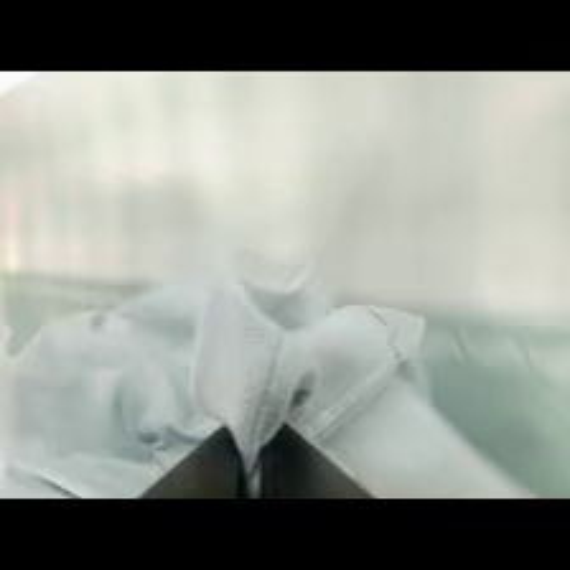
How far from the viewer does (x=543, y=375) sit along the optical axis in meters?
0.300

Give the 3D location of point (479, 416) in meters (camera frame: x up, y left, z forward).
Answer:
(-0.055, -0.130, 0.326)

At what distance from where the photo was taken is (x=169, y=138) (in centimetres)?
48.6

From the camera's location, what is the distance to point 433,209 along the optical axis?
327 mm

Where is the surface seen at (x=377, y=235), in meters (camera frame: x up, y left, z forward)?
(0.050, -0.080, 0.358)

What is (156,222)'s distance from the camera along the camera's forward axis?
19.94 inches

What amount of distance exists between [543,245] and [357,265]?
0.112 metres

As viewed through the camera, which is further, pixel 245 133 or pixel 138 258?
pixel 138 258

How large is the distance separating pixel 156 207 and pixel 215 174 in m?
0.076

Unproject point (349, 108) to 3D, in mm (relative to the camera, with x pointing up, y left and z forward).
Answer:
(126, -62, 353)

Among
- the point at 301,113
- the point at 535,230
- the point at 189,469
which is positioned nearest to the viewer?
the point at 189,469

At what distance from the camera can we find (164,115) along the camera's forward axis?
0.484 m

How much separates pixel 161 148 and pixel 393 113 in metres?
0.227

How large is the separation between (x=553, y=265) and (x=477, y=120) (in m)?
0.083

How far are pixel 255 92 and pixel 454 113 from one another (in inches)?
5.90

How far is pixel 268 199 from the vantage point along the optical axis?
0.417 meters

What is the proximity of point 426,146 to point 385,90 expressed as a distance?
0.041m

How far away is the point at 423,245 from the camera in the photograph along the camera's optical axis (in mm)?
336

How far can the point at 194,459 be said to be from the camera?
0.155 metres

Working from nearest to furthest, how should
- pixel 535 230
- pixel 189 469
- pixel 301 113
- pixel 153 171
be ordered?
pixel 189 469, pixel 535 230, pixel 301 113, pixel 153 171

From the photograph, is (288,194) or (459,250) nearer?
(459,250)

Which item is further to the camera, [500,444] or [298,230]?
[298,230]

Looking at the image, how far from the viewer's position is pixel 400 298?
0.353 meters
